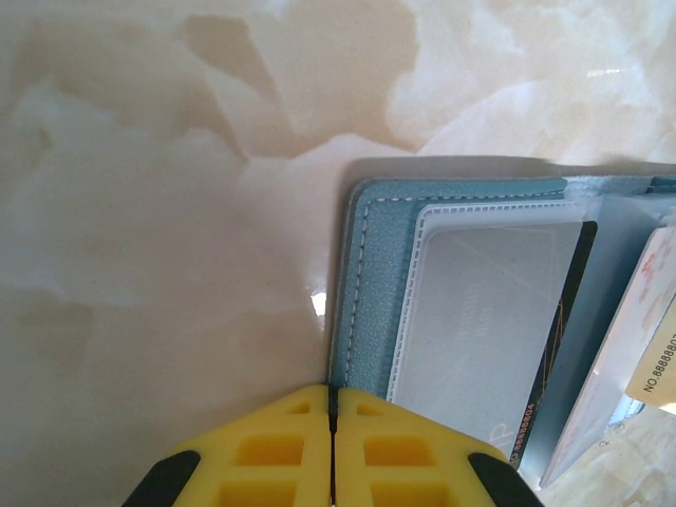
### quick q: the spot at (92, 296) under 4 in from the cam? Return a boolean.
True

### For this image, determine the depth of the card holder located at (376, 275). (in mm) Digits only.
84

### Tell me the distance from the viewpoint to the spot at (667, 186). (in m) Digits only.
0.128

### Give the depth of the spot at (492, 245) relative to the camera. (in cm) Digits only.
9.3

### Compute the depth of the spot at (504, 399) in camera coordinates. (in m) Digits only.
0.117

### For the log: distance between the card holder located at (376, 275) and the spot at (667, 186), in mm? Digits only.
108

